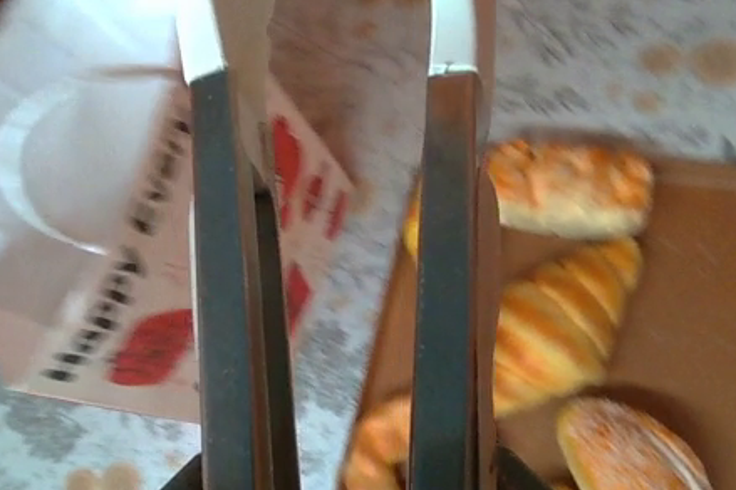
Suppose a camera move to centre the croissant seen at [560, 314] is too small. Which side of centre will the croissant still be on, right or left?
right
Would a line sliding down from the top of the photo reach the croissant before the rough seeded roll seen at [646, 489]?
yes
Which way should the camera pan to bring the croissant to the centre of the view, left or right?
right
